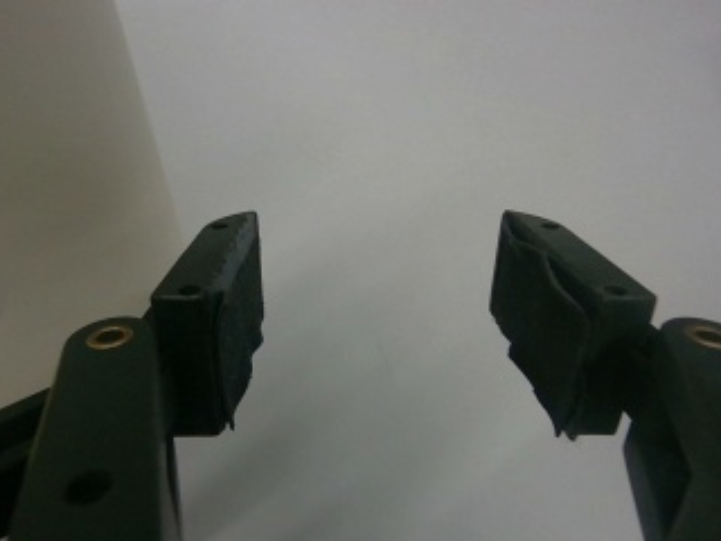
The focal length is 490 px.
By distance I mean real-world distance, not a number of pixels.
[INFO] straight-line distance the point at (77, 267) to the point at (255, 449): 93 mm
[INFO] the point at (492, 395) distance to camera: 177 mm
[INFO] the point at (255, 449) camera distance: 157 mm
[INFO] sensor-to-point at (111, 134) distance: 205 mm
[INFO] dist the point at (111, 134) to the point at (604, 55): 266 mm
